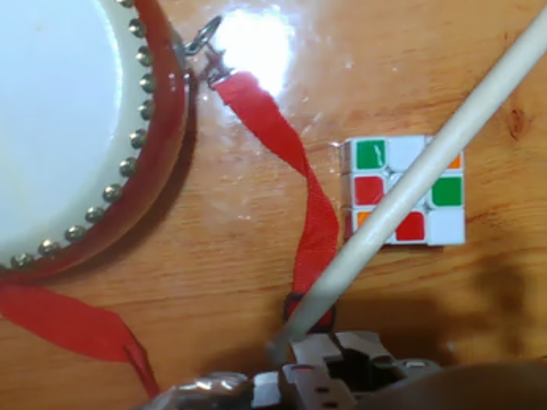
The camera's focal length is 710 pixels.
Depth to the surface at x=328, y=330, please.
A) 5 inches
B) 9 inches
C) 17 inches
C
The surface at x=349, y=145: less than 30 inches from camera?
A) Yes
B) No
A
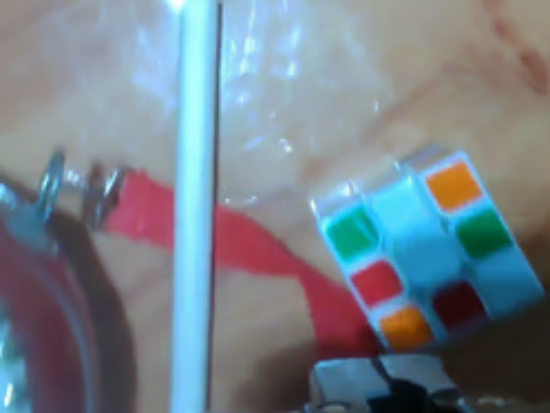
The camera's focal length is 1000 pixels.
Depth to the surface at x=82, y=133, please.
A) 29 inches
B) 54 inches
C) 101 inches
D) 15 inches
D
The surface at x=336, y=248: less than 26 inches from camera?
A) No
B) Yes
B
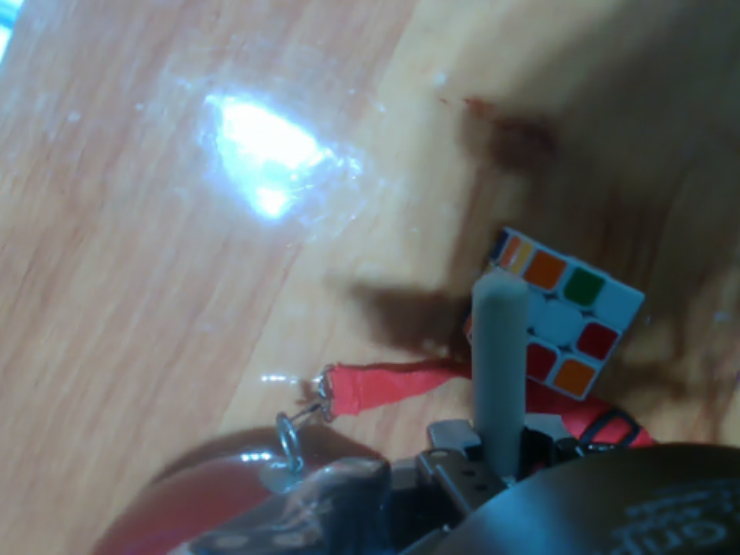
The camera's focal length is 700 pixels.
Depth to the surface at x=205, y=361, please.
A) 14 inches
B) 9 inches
A
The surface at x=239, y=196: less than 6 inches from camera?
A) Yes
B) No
B
